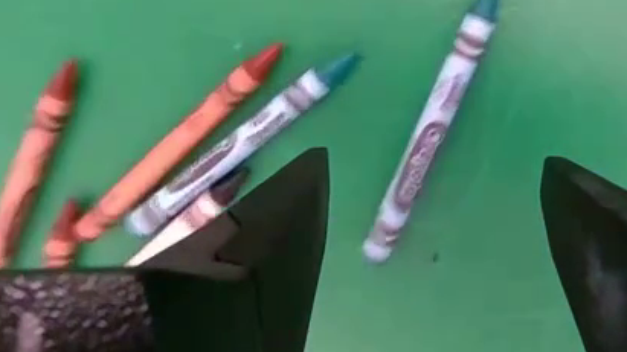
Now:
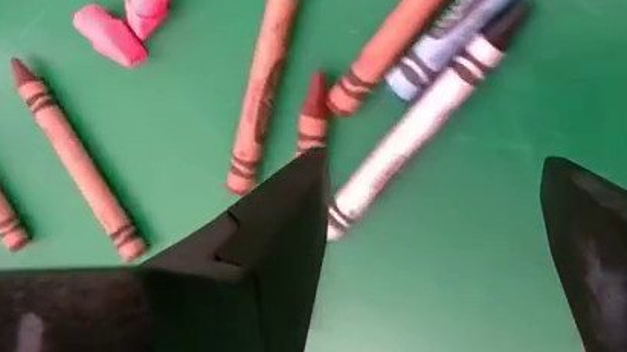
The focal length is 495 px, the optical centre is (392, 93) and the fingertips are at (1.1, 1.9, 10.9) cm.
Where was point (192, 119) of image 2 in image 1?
out of view
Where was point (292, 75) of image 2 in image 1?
[45, 200]
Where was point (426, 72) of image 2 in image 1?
[161, 215]
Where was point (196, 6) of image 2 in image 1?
out of view
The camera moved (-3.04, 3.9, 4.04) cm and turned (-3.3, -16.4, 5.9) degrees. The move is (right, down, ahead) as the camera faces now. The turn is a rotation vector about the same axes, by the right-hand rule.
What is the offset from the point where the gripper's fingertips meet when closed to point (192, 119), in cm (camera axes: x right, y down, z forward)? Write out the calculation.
In image 1: out of view, so can't triangulate
Depth ≈ 16.7 cm
Right of the camera = (x − centre x) × depth ÷ focal length = (192 − 392) × 16.7 ÷ 495 = -6.7 cm
Down from the camera = (y − centre y) × depth ÷ focal length = (119 − 93) × 16.7 ÷ 495 = 0.9 cm
Offset = (right, down, depth) − fingertips = (-6.7, 0.9, 16.7) − (1.1, 1.9, 10.9) = (-7.8, -1.0, 5.8) cm
Would the fingertips close on that exact spot? no
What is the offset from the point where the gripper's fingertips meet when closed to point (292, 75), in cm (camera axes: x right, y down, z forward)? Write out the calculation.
In image 1: (45, 200)
Lens distortion: small
Without the rotation = (45, 200) rotated by (3.3, 16.4, -5.9) degrees = (236, 182)
Shift in y = 182 − 75 = 107 px
Pixels from centre = 182 − 93 = 89 px
Depth = (focal length × move down − pixels from centre × move ahead) ÷ shift = (495 × 3.9 − 89 × 4.04) ÷ 107 = (1930.5 − 359.56) ÷ 107 = 1570.94 ÷ 107 = 14.7 cm
Right of the camera = (x − centre x) × depth ÷ focal length = (292 − 392) × 14.7 ÷ 495 = -3.0 cm
Down from the camera = (y − centre y) × depth ÷ focal length = (75 − 93) × 14.7 ÷ 495 = -0.5 cm
Offset = (right, down, depth) − fingertips = (-3.0, -0.5, 14.7) − (1.1, 1.9, 10.9) = (-4.1, -2.4, 3.8) cm
Would the fingertips close on that exact spot? no
